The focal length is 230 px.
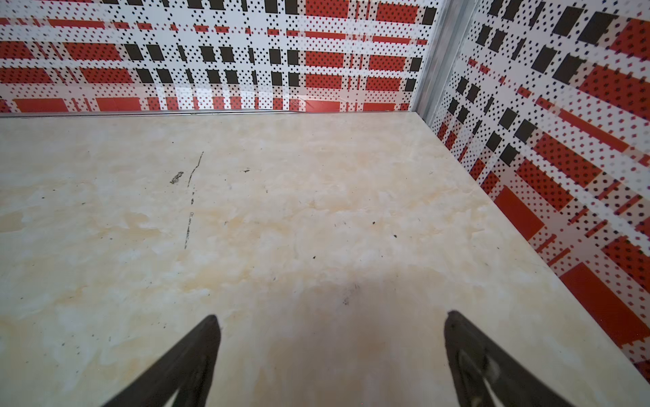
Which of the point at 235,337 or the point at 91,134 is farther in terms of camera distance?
the point at 91,134

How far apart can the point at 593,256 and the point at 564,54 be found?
202 mm

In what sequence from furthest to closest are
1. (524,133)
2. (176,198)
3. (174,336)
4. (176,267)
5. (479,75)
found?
1. (479,75)
2. (524,133)
3. (176,198)
4. (176,267)
5. (174,336)

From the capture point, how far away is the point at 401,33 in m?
0.40

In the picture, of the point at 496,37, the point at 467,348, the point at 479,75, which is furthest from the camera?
the point at 479,75

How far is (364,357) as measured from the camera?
169mm

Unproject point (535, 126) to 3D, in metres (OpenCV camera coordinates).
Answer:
(0.253, -0.084, 0.276)

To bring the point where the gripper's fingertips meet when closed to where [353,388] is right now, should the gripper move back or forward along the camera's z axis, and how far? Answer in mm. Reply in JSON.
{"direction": "forward", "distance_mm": 61}

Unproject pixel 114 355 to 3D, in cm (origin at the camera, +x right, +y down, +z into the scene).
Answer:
(-14.7, 10.0, 15.7)

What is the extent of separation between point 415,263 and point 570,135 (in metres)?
0.21

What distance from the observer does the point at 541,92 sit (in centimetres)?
26.8

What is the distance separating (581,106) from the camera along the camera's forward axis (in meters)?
0.23

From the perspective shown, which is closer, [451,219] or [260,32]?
[451,219]

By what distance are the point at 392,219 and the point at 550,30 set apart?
26.9 centimetres

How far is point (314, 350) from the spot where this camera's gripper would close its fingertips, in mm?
92

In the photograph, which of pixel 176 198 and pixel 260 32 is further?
pixel 260 32

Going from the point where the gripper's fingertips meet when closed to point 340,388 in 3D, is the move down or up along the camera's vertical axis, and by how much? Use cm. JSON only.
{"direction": "down", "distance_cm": 6.9}

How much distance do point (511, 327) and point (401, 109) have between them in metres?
0.40

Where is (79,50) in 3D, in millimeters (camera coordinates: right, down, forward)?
(-370, -207, 339)

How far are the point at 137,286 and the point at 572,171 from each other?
43.6cm

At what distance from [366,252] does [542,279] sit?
0.586 ft

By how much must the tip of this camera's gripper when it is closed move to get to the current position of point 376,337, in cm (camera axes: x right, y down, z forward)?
(3.8, 5.0, 8.4)

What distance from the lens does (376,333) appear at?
18.1 cm

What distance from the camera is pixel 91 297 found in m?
0.18

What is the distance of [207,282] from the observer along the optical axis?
19.8 centimetres

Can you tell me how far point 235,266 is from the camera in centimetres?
21.0

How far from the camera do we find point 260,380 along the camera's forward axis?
0.15 m
